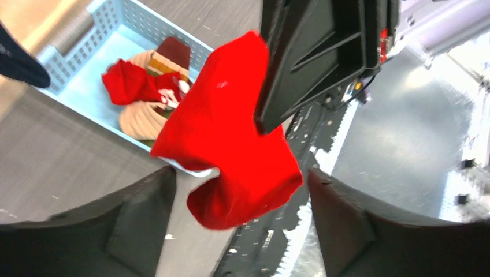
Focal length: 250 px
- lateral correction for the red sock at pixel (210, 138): Left.
